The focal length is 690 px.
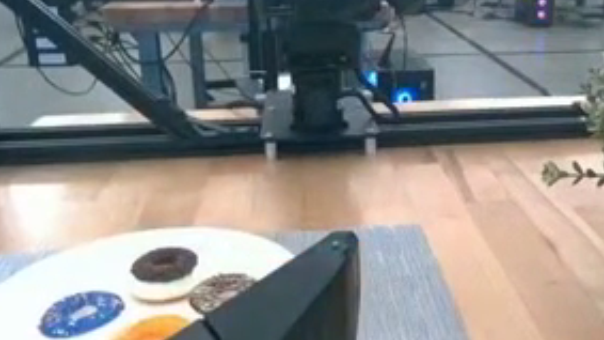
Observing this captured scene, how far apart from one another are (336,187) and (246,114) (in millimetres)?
273

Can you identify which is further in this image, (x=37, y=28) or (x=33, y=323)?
(x=37, y=28)

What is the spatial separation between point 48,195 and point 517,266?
1.442ft

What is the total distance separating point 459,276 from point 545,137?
0.34 meters

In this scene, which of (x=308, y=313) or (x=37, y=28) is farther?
(x=37, y=28)

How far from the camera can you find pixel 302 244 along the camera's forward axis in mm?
565

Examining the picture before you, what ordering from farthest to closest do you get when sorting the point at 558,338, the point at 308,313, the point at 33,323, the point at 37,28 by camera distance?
the point at 37,28 → the point at 33,323 → the point at 558,338 → the point at 308,313

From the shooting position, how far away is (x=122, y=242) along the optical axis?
1.793 feet

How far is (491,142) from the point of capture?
778mm

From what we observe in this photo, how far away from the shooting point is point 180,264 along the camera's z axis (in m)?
0.50

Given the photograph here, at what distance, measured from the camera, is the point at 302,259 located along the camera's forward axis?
0.10 metres

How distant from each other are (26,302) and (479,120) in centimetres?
52.8

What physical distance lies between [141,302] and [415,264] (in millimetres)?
193

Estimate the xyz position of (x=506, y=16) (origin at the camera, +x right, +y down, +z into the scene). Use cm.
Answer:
(134.4, -101.6, 440.8)

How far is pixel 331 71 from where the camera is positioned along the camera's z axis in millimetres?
759

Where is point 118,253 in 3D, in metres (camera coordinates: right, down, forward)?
(-0.129, 0.060, 0.535)

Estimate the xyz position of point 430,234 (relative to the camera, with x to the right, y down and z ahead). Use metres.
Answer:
(0.107, 0.053, 0.570)

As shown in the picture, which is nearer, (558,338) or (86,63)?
(558,338)

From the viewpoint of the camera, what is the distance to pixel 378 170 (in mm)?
709

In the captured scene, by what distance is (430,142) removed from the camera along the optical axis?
0.79m

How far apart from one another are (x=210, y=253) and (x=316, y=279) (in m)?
0.44

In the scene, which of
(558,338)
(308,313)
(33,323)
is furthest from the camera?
(33,323)

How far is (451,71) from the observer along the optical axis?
11.257 feet
